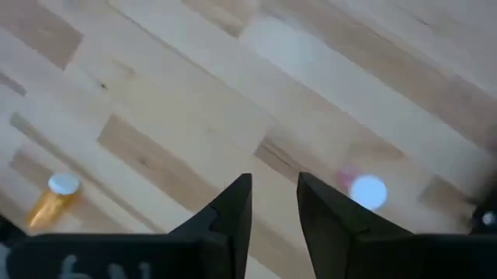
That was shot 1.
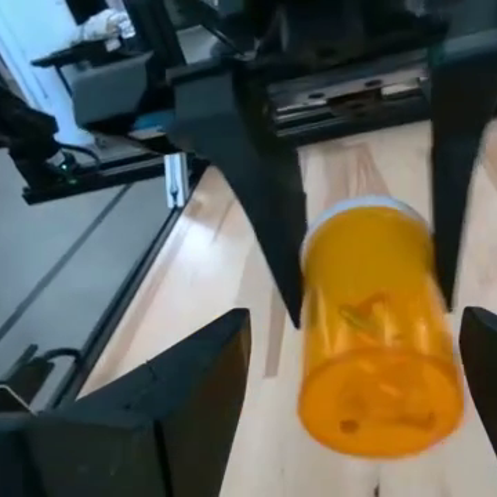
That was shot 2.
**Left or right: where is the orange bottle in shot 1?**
Left.

